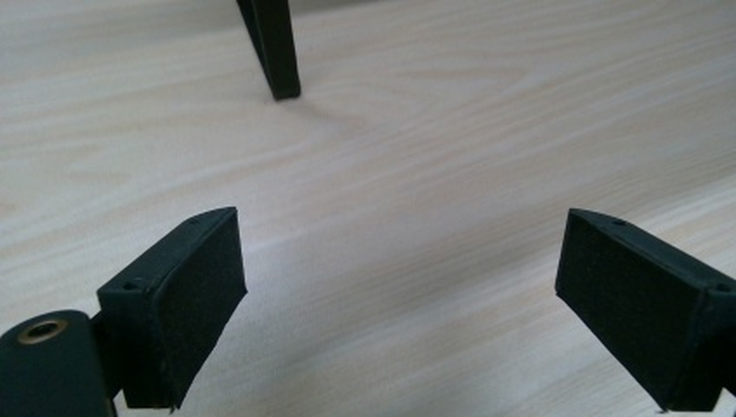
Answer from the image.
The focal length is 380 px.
Along the camera's optical axis, how much farther is the spot at pixel <545, 117> than the spot at pixel <731, 244>? Round it.
Answer:
5 centimetres
What distance is there between the spot at pixel <481, 79> and the spot at pixel <420, 47>? Round it.
Answer:
5 centimetres
which is deeper the spot at pixel <481, 79> or the spot at pixel <393, 226>
Answer:
the spot at pixel <481, 79>
What's the range from the camera to the spot at pixel <150, 132>? Round it.
Answer:
20 centimetres
Which one's further back, the spot at pixel <483, 310> or the spot at pixel <420, 47>?
Answer:
the spot at pixel <420, 47>
Measure how far the spot at pixel <545, 117> and the spot at pixel <731, 244> are from each other. Round it.
Answer:
11 centimetres
